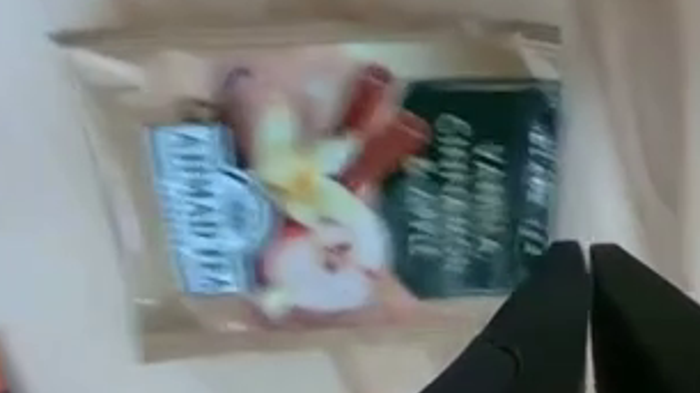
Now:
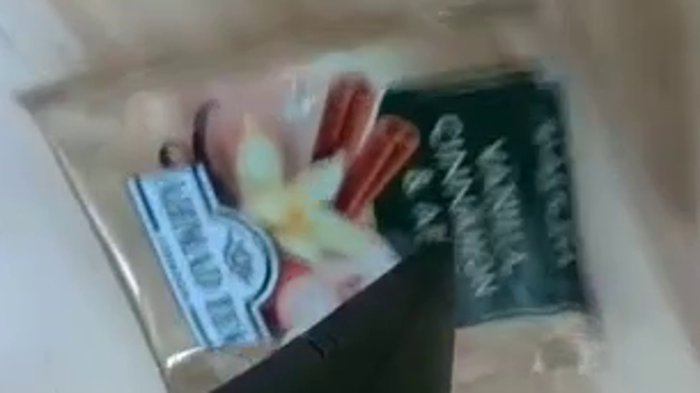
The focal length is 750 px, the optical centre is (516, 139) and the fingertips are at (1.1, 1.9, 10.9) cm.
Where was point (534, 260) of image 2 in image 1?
[503, 248]
